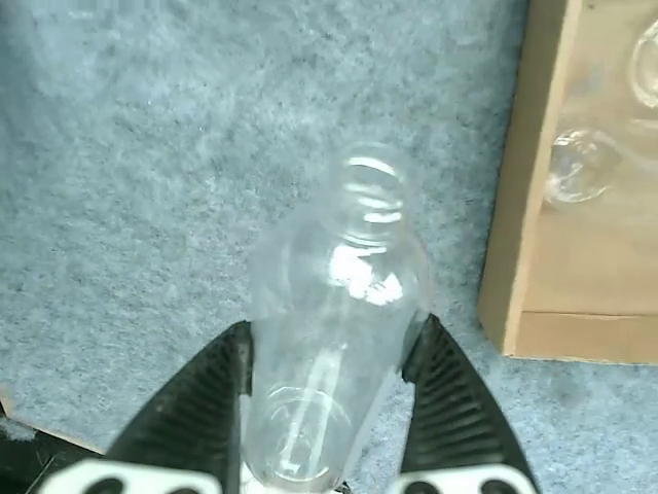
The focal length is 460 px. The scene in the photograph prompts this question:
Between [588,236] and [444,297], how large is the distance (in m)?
0.074

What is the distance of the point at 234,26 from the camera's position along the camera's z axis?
19.3 cm

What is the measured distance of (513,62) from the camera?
0.645 feet

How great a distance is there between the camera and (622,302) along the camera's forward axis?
23.5 centimetres

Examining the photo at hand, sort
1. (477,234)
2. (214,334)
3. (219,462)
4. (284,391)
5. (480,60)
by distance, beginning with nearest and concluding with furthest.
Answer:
(219,462) → (284,391) → (480,60) → (477,234) → (214,334)

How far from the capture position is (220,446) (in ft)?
0.282

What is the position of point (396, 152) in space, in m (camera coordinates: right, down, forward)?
(0.025, -0.043, 0.210)

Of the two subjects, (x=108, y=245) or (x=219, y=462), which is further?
(x=108, y=245)

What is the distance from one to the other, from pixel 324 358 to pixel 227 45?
138 millimetres

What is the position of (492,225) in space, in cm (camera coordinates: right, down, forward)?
(7.1, -1.0, 21.8)

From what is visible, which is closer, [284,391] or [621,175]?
[284,391]

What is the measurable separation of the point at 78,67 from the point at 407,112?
0.143 meters

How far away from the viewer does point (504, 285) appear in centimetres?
19.7

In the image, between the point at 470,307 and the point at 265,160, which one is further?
the point at 470,307

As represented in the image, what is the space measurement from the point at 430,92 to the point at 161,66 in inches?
4.55

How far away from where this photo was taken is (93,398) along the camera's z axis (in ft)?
0.852

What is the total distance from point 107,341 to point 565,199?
0.242 meters

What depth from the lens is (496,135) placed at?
20.7cm

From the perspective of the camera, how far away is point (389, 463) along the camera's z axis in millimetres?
272

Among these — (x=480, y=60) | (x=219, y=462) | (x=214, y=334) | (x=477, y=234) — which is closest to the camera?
(x=219, y=462)

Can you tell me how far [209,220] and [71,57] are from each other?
0.089 metres

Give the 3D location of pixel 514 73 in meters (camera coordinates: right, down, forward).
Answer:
(0.074, -0.074, 0.198)

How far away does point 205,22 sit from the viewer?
0.192m
